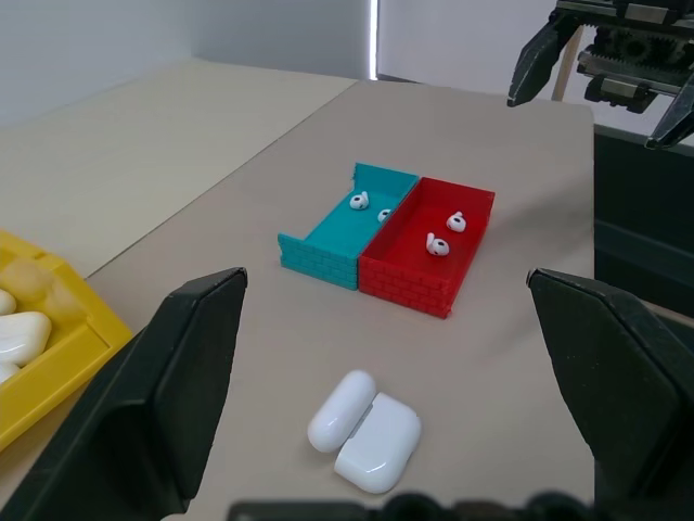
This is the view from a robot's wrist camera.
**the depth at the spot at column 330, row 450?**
Measured from the camera, the spot at column 330, row 450 is 8.4 in away.

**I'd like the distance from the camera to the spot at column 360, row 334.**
The spot at column 360, row 334 sits 11.3 in from the camera.

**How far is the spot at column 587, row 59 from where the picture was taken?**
By my estimate, the spot at column 587, row 59 is 9.5 in from the camera.

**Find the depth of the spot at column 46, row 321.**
From the viewpoint of this photo, the spot at column 46, row 321 is 10.3 in away.

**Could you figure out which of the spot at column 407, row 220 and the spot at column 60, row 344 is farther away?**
Of the spot at column 407, row 220 and the spot at column 60, row 344, the more distant from the viewpoint is the spot at column 407, row 220.

